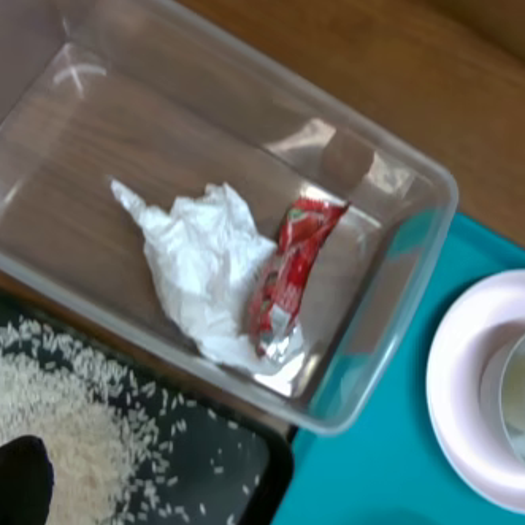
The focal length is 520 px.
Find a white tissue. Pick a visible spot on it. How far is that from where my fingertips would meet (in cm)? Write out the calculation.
Where the fingertips would meet: at (294, 466), depth ≈ 9.5 cm
White tissue: at (208, 251), depth ≈ 34.7 cm
Forward = object depth - fingertip depth = 34.7 - 9.5 = 25.2 cm
Right of the fingertips ≈ -6.0 cm
Down from the fingertips ≈ -5.6 cm
Total distance = √(forward² + right² + down²) = √(25.2² + (-6.0)² + (-5.6)²) = 26.5 cm
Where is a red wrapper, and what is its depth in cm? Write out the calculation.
Position in the image: (314, 216)
Opposite edges: (266, 265), (306, 281)
Span in pixels = √((306 - 266)² + (281 - 265)²) = 43 px
True span ≈ 3.1 cm
Depth = focal length · true span / span in pixels = 520 · 3.1 / 43 = 37.5 cm
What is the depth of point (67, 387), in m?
0.354
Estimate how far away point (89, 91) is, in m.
0.391
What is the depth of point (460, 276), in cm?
42.9
